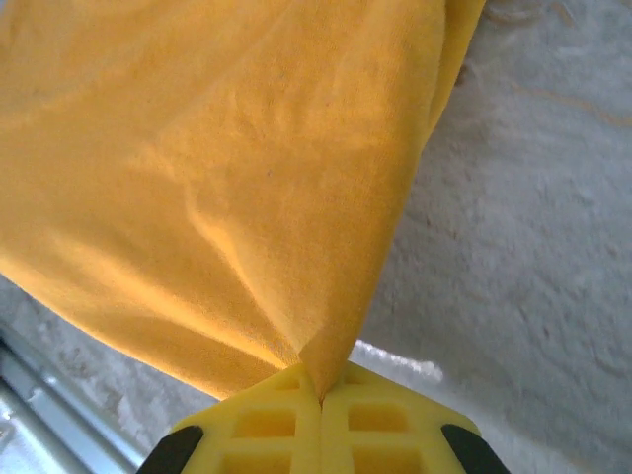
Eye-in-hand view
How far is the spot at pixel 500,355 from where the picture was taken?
The spot at pixel 500,355 is at a depth of 110 mm.

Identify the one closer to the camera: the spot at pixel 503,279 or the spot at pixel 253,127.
Of the spot at pixel 503,279 and the spot at pixel 253,127, the lower depth value goes to the spot at pixel 503,279.

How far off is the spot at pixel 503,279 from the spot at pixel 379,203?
In the real scene, the spot at pixel 379,203 and the spot at pixel 503,279 are separated by 42 mm, point to point.

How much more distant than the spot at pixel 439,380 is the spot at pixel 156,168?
Seen from the camera, the spot at pixel 156,168 lies further off than the spot at pixel 439,380 by about 40 mm.

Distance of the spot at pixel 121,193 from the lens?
The camera's distance to the spot at pixel 121,193 comes out to 167 mm.

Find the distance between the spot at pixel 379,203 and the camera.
The distance between the lens and the spot at pixel 379,203 is 103 mm.

